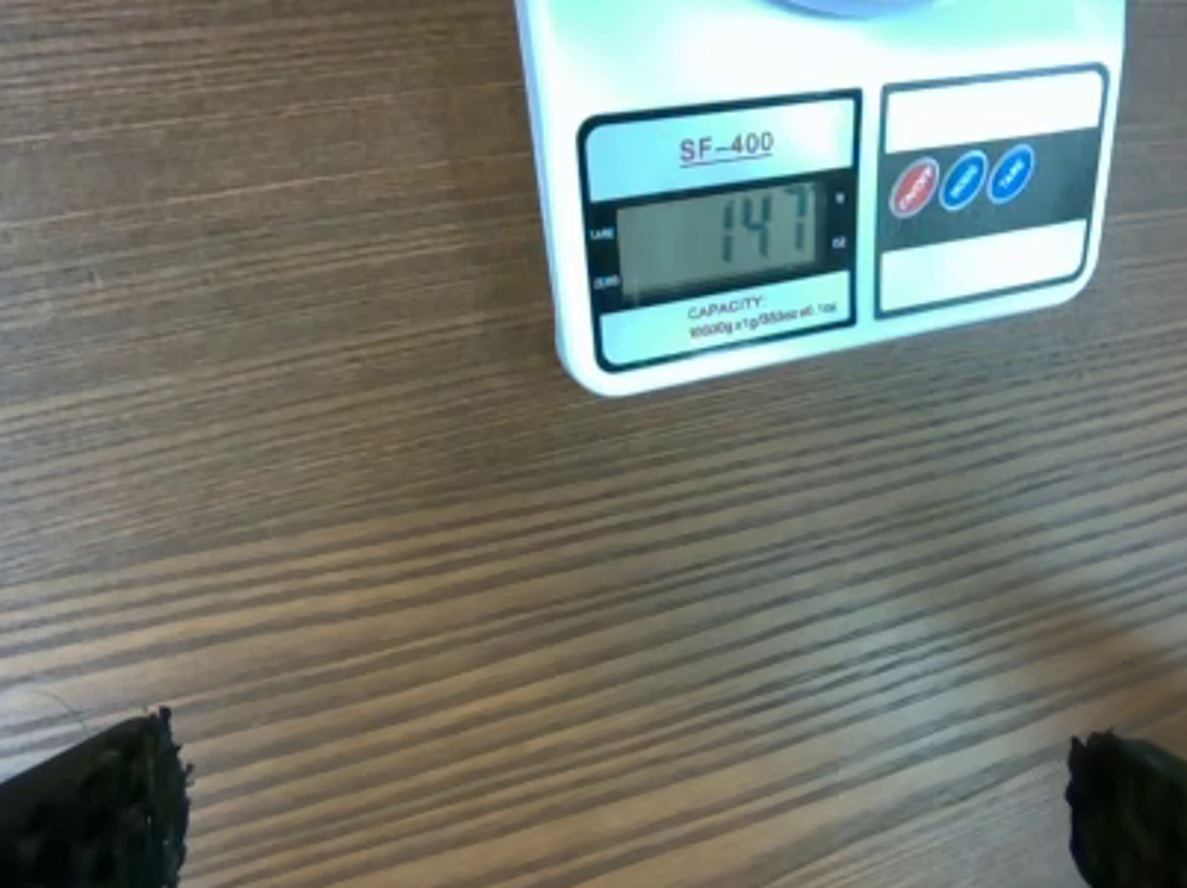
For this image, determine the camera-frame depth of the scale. approximately 8.4 inches
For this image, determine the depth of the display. approximately 8.4 inches
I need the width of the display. approximately 0.7 inches
